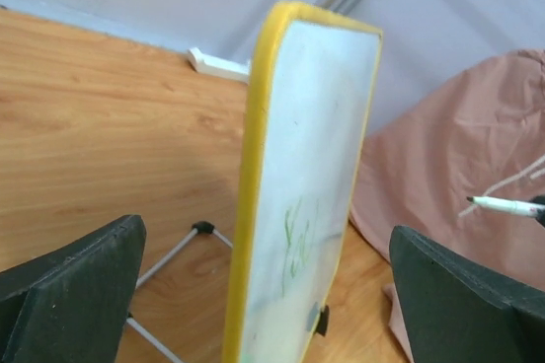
1. Tell me how far the end effector's fingertips are from the white marker at (516, 207).
22.4cm
